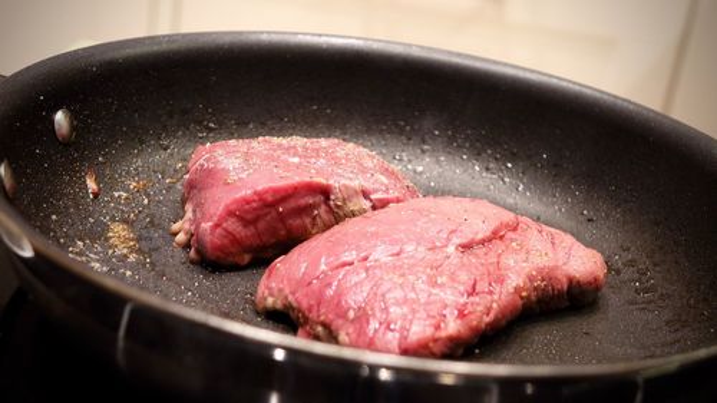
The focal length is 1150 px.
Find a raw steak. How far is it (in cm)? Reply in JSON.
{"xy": [429, 277], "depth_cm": 40.6}
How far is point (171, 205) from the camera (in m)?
0.475
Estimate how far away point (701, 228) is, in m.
0.470
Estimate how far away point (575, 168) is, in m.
0.518
